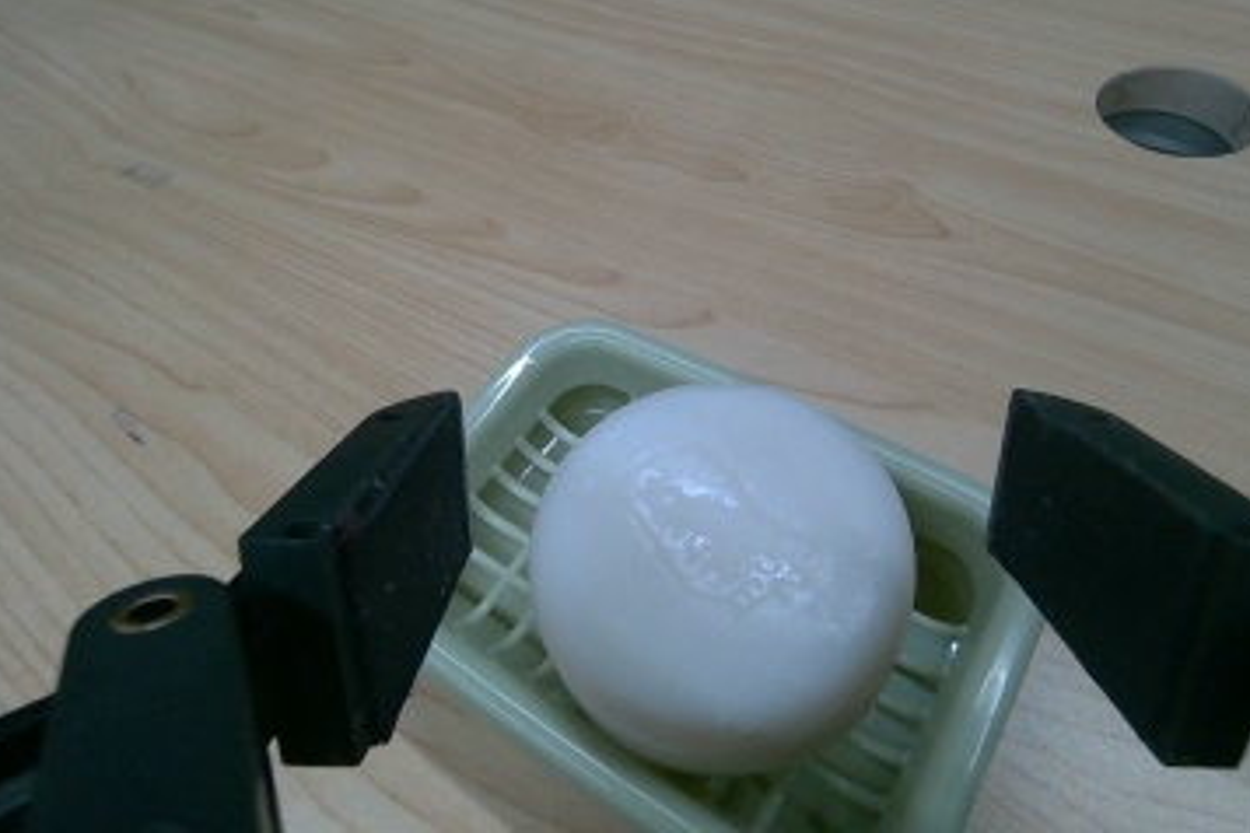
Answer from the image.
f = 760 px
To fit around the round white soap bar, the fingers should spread 2.5 inches.
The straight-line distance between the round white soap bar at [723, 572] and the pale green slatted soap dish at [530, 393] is 3.0 inches.
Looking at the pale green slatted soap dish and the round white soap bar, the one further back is the pale green slatted soap dish.
